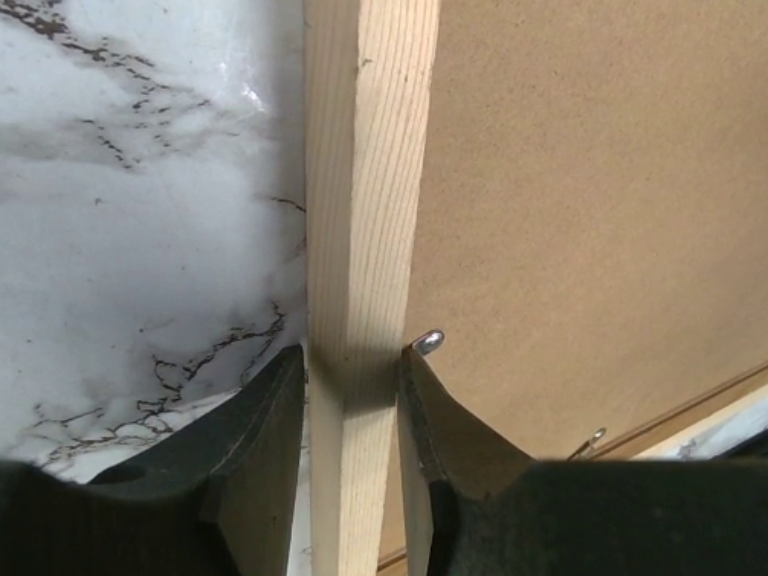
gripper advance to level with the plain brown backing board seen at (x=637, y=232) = 5.4cm
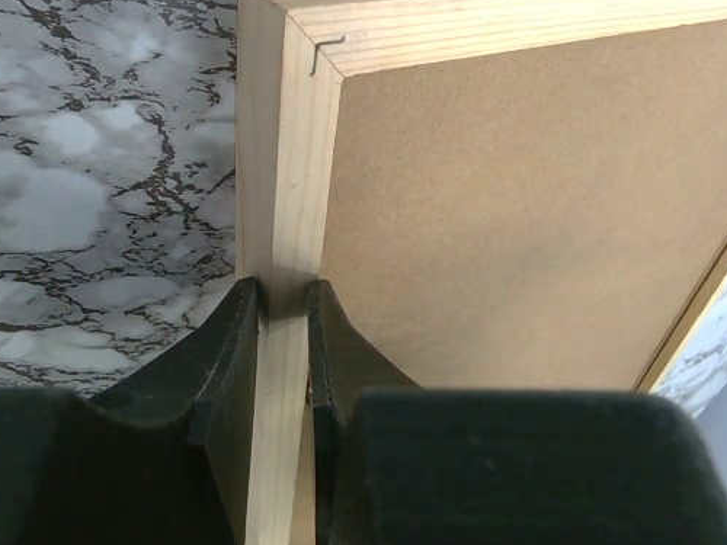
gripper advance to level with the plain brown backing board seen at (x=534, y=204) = 5.2cm
